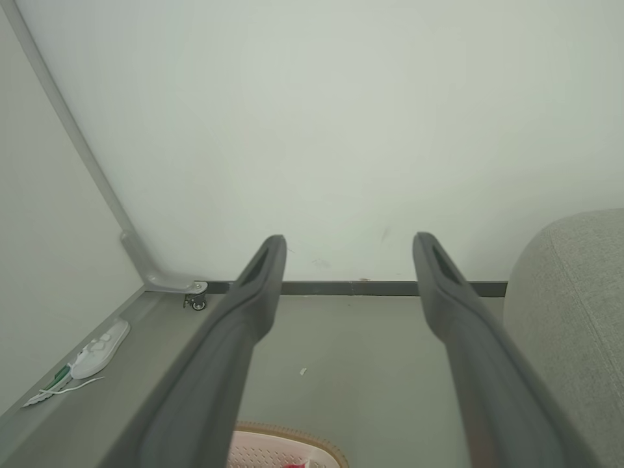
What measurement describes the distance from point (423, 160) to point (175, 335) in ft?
2.477

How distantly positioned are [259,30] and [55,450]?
906 mm

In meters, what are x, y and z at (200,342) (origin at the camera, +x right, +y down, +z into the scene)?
(-0.025, 0.024, 0.075)

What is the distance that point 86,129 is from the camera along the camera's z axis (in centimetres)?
79.6

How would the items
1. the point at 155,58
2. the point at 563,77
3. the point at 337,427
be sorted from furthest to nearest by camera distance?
the point at 155,58, the point at 337,427, the point at 563,77

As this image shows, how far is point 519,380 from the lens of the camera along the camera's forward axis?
0.059 metres

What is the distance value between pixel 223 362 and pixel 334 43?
0.584 m

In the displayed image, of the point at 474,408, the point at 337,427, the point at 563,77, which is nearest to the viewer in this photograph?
the point at 474,408

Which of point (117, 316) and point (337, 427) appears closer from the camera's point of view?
point (337, 427)

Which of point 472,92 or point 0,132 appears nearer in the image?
point 472,92

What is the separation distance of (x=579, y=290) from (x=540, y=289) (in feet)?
0.185

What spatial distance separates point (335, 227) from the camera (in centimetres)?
74.4

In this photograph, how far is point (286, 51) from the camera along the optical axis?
1.860 feet

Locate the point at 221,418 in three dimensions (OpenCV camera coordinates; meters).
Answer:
(-0.018, 0.037, 0.066)

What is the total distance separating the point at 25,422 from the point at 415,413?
82.2 cm

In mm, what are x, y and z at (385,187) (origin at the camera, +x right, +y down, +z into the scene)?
(149, -95, 653)

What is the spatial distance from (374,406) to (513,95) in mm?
583

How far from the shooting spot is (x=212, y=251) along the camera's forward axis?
2.941 ft

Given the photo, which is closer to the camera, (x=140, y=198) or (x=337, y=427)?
(x=337, y=427)

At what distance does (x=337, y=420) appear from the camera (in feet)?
1.898

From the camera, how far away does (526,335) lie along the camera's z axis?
0.361m

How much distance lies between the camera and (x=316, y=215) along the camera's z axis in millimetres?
740

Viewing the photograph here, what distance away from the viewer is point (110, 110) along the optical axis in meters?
0.748
